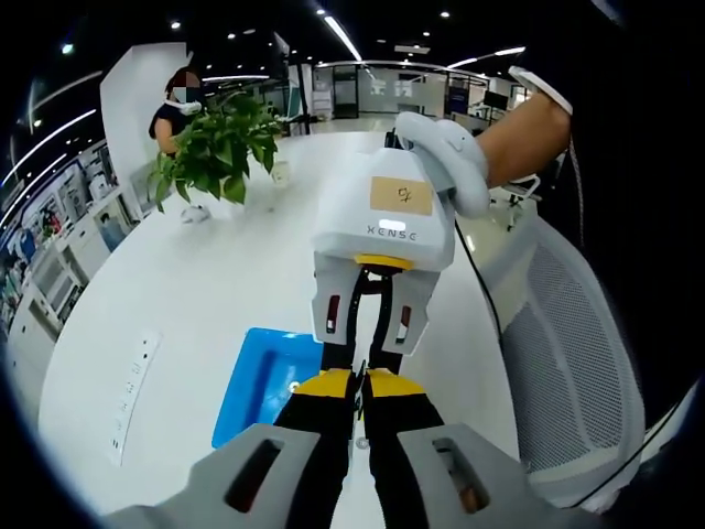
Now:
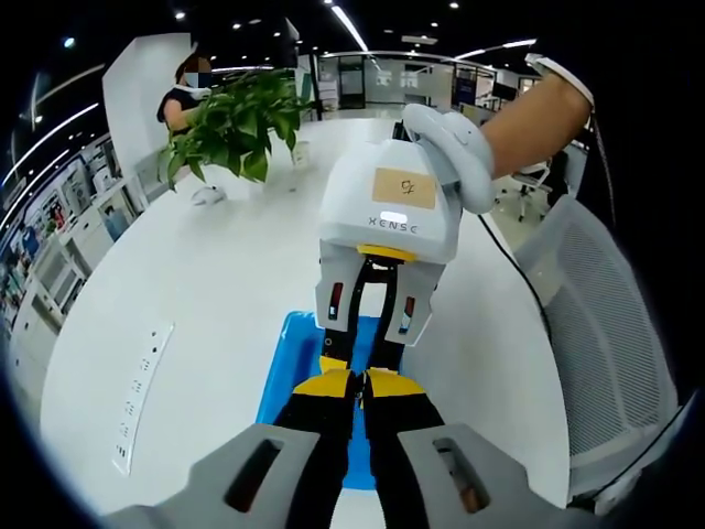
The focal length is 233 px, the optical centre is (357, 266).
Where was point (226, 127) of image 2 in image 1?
[206, 154]
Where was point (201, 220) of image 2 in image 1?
[188, 238]
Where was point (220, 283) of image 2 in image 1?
[201, 300]
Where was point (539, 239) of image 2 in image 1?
[502, 258]
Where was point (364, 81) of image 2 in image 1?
[357, 90]
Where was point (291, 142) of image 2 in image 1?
[269, 164]
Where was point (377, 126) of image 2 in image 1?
[366, 137]
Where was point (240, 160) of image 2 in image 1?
[220, 184]
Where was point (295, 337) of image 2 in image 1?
[255, 350]
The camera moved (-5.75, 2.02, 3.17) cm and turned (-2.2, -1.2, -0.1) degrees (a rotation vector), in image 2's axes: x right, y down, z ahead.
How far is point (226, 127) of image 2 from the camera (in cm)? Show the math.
Same point in image 1: (206, 154)
Lens distortion: too large to triangulate
Estimated depth ~ 35.3 cm
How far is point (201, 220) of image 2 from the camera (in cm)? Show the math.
Same point in image 1: (188, 238)
Lens distortion: too large to triangulate
Estimated depth ~ 50.6 cm
